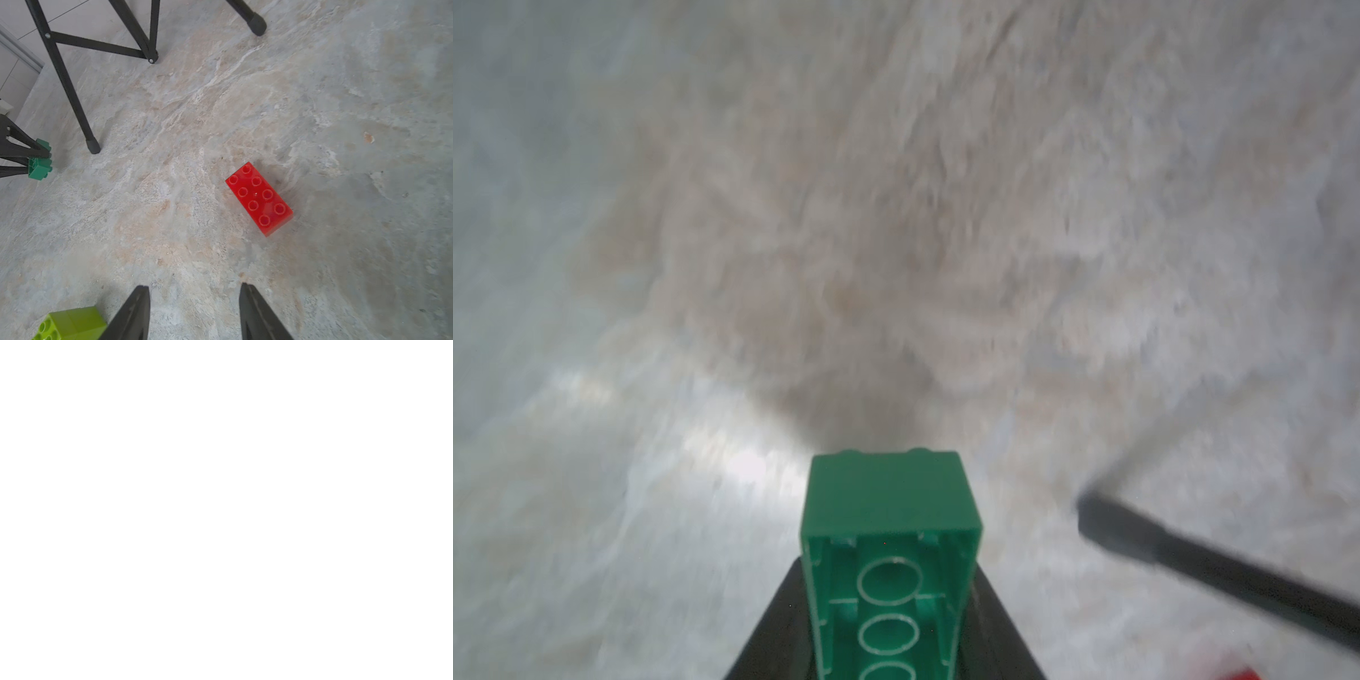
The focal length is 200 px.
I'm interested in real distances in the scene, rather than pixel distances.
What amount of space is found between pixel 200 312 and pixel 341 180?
17.8 centimetres

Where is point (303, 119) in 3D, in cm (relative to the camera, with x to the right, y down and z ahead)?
(8.1, -5.1, 24.0)

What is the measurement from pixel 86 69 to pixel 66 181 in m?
0.283

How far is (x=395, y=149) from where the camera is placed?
0.672ft

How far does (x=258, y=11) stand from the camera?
1.084 ft

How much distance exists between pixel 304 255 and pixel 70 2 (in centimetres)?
65.9

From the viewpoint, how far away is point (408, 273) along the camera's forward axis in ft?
0.557

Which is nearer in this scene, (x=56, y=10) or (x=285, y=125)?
(x=285, y=125)

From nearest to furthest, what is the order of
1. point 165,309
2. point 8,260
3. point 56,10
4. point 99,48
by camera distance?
point 165,309
point 99,48
point 8,260
point 56,10

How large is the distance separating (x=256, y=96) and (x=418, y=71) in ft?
0.485

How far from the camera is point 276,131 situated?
0.244m

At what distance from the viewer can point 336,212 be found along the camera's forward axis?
19.7cm

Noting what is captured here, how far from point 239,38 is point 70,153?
14.05 inches

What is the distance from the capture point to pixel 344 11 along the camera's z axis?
28.0 cm

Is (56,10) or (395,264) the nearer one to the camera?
(395,264)

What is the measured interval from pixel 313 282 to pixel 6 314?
435 millimetres

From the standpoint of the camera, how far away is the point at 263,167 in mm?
232

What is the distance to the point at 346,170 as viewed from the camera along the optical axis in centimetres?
20.8

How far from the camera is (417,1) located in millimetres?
256

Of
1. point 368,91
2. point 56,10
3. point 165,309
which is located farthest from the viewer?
point 56,10

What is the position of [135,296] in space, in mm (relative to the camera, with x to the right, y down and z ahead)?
(-37, 49, 77)

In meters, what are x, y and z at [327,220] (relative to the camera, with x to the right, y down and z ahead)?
(0.088, 0.042, 0.196)

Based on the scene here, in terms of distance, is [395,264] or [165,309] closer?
[395,264]
